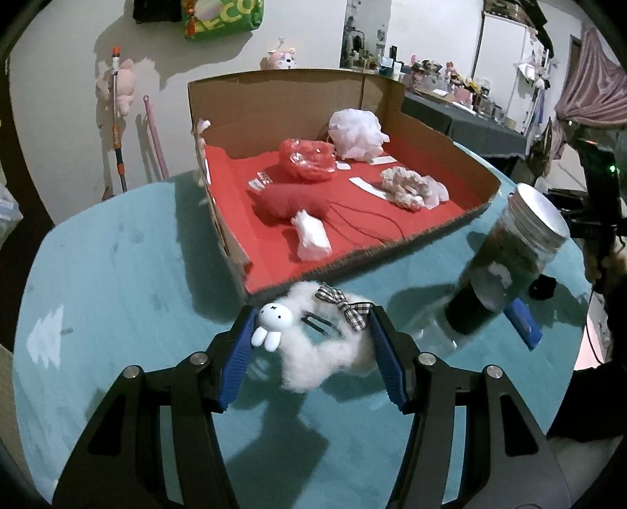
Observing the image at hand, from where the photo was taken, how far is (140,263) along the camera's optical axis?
0.204m

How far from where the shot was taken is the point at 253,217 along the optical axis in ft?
0.794

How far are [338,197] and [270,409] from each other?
23.7 centimetres

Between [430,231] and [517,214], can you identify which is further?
[430,231]

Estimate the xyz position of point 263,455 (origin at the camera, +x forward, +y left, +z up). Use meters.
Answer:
(0.111, 0.030, -0.131)

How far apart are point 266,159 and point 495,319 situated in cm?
36.9

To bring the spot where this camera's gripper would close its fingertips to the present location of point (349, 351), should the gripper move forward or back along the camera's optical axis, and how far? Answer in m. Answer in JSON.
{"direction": "back", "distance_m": 0.029}

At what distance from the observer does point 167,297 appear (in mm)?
183

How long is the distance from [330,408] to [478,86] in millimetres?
2058

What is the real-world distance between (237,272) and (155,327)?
0.100 m

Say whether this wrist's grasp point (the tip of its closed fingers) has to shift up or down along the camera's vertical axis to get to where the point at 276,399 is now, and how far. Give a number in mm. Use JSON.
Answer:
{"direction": "down", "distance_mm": 66}

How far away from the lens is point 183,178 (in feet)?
1.023

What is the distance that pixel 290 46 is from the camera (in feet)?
2.720

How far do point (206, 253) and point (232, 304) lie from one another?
0.066 m

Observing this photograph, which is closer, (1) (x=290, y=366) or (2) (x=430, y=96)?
(1) (x=290, y=366)

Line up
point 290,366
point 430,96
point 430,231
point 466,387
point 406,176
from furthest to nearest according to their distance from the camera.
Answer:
1. point 430,96
2. point 406,176
3. point 430,231
4. point 290,366
5. point 466,387

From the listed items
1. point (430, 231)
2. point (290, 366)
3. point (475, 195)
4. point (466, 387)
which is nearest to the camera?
point (466, 387)

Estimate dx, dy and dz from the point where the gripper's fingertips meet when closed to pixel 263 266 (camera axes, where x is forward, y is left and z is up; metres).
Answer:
(0.059, 0.038, 0.022)

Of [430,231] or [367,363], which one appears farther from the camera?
[430,231]

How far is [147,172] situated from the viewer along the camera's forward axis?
3.108 feet

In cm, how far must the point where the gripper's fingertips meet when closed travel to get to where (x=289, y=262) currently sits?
8.8

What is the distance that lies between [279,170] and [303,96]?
0.126m

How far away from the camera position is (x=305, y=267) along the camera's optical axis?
209 millimetres

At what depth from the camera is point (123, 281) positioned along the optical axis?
0.187m

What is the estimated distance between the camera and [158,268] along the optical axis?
0.203m

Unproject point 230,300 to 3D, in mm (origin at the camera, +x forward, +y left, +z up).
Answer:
(190, 67, -42)

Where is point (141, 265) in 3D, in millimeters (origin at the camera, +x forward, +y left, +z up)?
(203, 174, -15)
